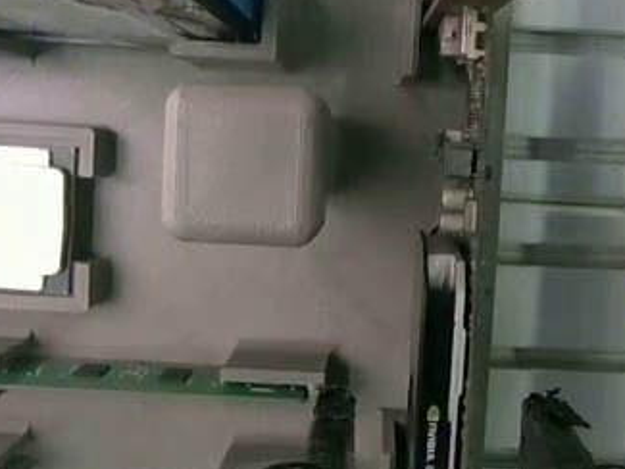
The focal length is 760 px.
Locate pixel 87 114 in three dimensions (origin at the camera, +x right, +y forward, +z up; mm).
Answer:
(-80, 282, 44)

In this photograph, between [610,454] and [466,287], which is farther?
[610,454]

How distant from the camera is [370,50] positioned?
26.9 centimetres

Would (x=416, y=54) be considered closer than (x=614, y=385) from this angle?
Yes

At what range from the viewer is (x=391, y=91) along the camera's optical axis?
0.888 ft

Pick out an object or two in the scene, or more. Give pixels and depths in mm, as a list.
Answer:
- gpu (445, 331): 203 mm

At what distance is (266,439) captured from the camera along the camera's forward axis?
28.8 cm

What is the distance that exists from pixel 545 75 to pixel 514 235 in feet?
0.199

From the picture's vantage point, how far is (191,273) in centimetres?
28.6

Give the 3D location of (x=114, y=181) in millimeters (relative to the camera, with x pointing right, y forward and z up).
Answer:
(-71, 285, 20)

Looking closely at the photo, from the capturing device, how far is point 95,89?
28.0 centimetres

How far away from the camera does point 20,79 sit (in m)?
0.282

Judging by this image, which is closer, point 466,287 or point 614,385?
point 466,287

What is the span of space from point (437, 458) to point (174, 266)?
12.5 cm

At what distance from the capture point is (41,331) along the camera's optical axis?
29.3 cm

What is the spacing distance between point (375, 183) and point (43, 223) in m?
0.116

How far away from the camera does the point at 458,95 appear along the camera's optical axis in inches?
10.58

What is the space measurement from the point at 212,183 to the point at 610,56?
0.189 metres
